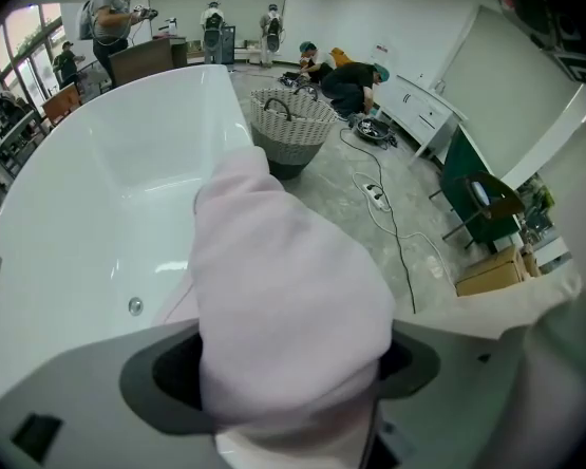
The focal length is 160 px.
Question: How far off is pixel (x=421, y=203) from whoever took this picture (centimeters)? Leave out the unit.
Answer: 116.3

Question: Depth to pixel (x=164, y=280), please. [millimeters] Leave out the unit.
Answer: 440

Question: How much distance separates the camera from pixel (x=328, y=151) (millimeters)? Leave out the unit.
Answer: 1196

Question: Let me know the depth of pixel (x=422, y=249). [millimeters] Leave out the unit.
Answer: 911

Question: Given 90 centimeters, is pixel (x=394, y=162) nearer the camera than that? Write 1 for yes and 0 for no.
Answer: 0

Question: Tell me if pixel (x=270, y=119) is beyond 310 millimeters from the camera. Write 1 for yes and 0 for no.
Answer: 1

